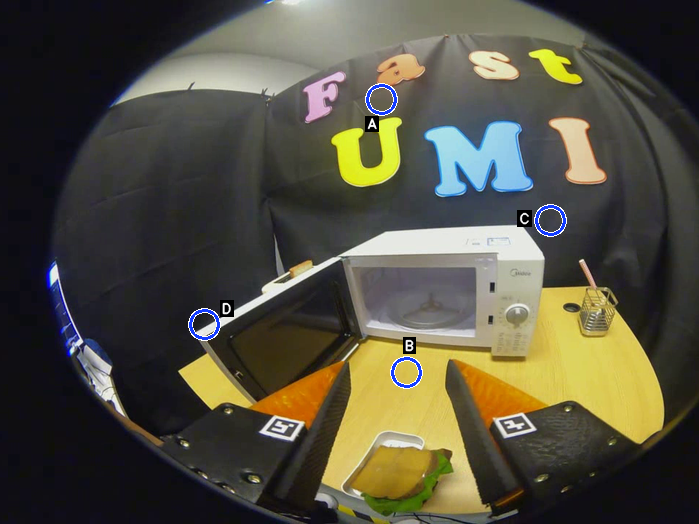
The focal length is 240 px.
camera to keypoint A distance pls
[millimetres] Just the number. 767
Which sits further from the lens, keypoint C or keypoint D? keypoint D
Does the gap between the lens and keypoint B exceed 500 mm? no
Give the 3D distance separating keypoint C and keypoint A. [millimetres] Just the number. 850
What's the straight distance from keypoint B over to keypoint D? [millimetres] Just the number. 928
